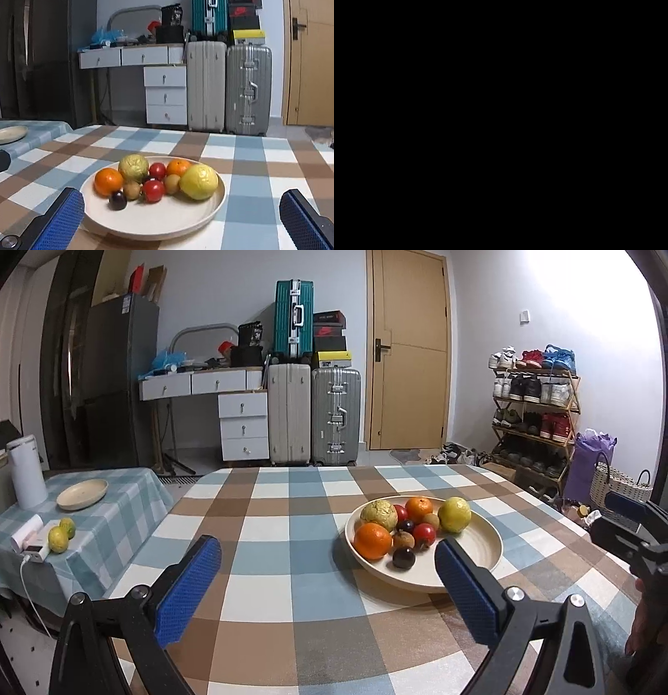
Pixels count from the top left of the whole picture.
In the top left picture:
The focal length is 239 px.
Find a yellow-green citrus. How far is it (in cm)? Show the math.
Location: (199, 181)
Endpoints: (186, 170), (213, 193)
Apparent size = √((213 - 186)² + (193 - 170)²) = 35 px
Real size ≈ 5.6 cm
Distance = focal length · real size / apparent size = 239 · 5.6 / 35 = 38.2 cm
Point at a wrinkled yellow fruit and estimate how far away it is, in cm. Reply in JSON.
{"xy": [133, 166], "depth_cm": 40.8}
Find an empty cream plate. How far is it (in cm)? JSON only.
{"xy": [8, 134], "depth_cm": 97.3}
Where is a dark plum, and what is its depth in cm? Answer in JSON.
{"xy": [118, 199], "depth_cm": 34.7}
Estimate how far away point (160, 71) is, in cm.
226.7
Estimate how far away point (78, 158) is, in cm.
55.0
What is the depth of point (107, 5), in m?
2.663
